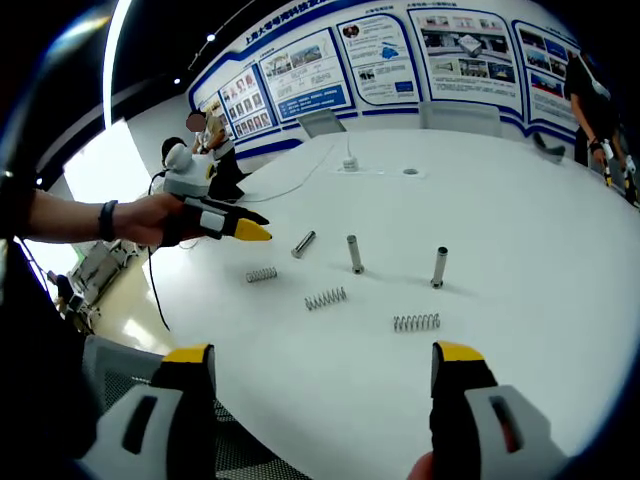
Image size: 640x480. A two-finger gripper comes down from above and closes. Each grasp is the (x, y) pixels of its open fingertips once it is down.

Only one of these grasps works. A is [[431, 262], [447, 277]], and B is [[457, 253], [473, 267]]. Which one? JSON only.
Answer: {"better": "A", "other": "misses"}

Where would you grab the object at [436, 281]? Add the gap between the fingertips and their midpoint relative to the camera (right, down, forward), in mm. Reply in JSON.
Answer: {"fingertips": [[426, 268], [452, 270]], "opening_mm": 32, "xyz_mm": [134, 25, 218]}

